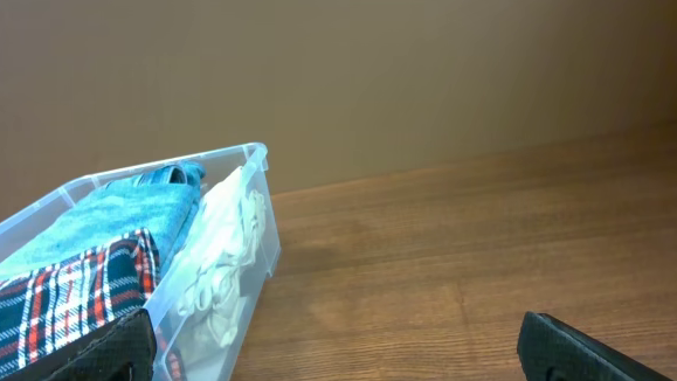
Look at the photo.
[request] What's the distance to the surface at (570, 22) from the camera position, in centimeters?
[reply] 50.7 cm
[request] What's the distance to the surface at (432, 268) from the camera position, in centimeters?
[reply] 39.1 cm
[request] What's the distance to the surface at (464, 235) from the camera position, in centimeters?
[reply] 42.9 cm
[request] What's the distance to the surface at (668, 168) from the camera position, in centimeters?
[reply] 45.7 cm
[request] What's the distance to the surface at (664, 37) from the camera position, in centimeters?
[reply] 51.3 cm
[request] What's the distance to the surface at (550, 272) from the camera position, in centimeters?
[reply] 34.8 cm
